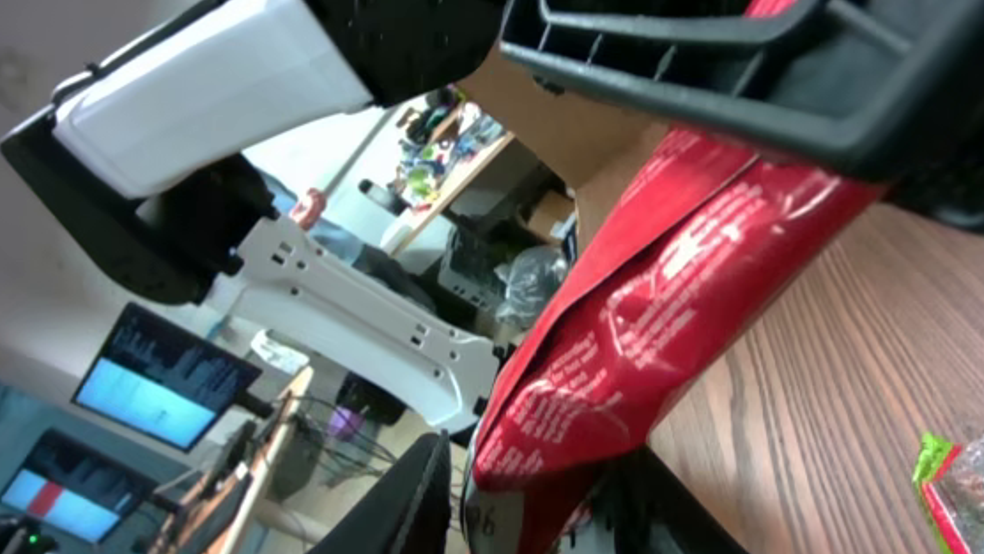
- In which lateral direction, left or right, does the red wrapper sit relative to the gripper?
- Right
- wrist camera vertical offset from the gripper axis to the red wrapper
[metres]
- 0.049 meters up
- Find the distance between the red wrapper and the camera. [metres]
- Around 0.061 meters
